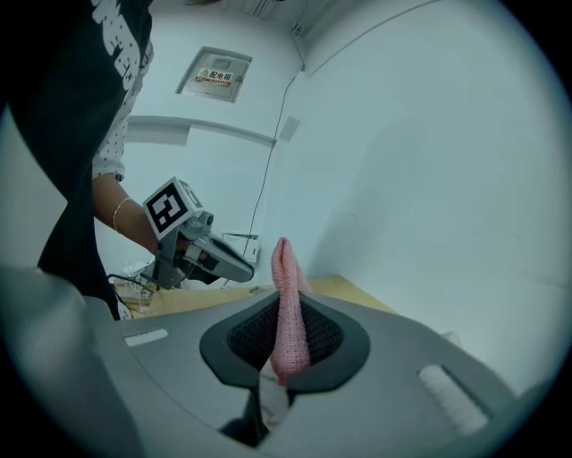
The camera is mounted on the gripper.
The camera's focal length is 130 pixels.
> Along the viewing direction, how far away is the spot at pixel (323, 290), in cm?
41.2 centimeters
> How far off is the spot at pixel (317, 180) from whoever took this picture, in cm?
67.6 centimeters
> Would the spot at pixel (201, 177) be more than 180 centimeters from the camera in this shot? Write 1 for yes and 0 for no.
0
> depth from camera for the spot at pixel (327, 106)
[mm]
612 millimeters
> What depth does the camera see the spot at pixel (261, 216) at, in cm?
109.1 centimeters
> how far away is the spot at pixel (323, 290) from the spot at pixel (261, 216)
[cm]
80.5 centimeters
